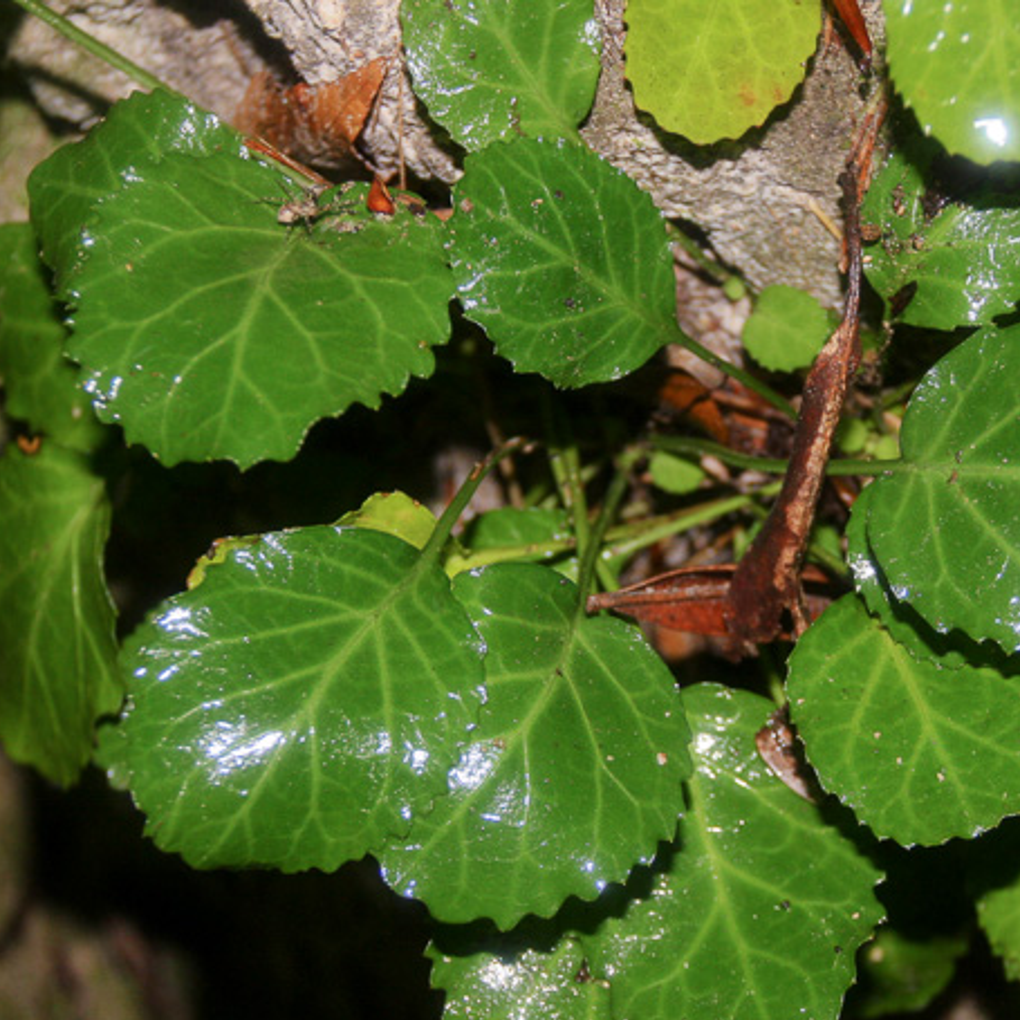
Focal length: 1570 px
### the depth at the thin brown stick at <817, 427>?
21.8 cm

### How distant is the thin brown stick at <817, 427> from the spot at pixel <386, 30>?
8.4 cm

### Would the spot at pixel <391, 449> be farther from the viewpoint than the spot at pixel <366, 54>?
yes

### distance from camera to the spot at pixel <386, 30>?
22.4 cm

